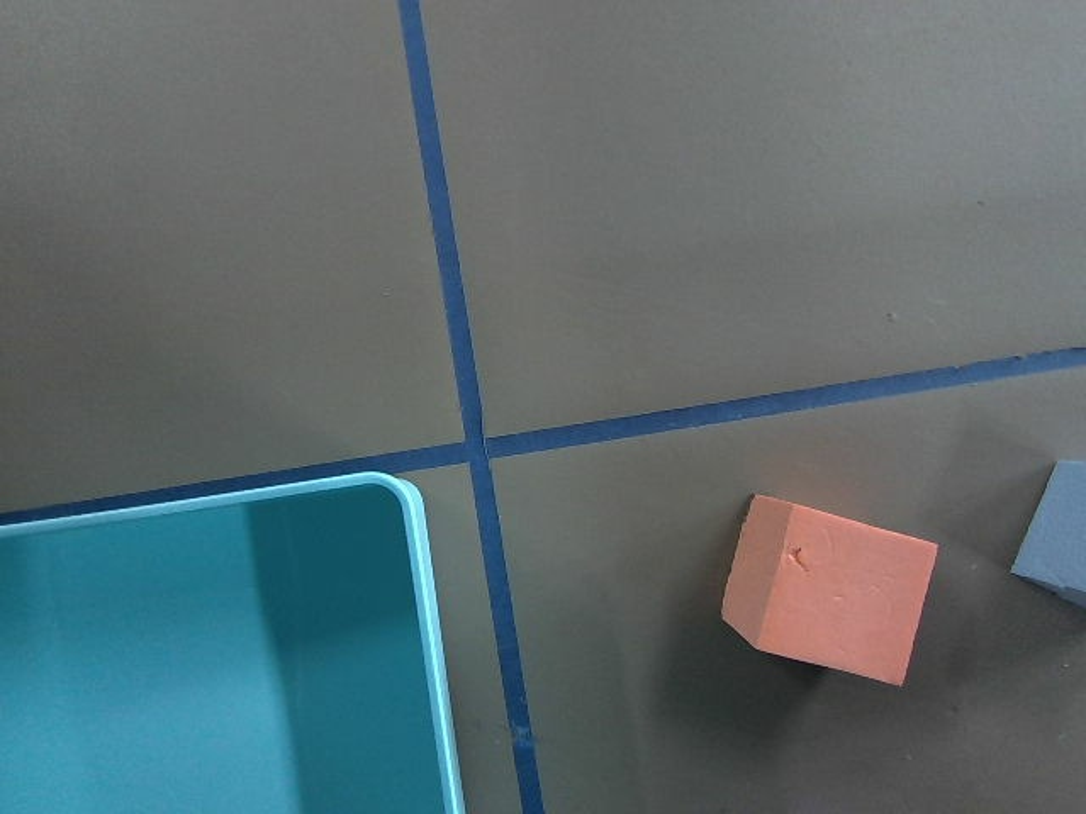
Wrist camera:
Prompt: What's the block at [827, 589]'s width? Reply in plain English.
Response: 7.9 centimetres, roughly.

